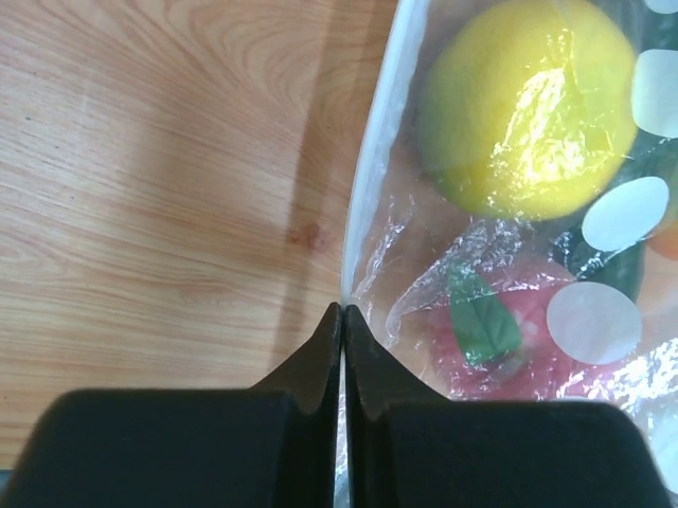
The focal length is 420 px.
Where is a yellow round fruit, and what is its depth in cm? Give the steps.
Position in the image: (525, 126)
Edges: (418, 110), (630, 110)
Span in pixels = 630 - 418 = 212 px
Actual span ≈ 6.6 cm
Distance from the camera = focal length · actual span / span in pixels = 420 · 6.6 / 212 = 13.1 cm
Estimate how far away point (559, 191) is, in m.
0.13
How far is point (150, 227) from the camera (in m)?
0.14
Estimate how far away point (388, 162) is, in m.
0.17
